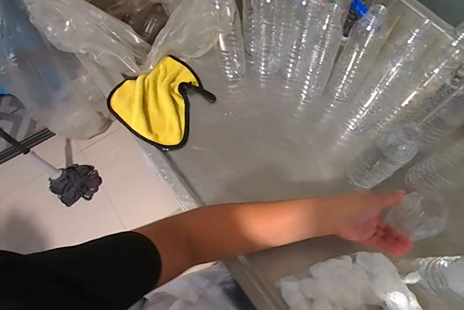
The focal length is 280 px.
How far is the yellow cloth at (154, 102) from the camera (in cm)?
61.8
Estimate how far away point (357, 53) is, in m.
0.502
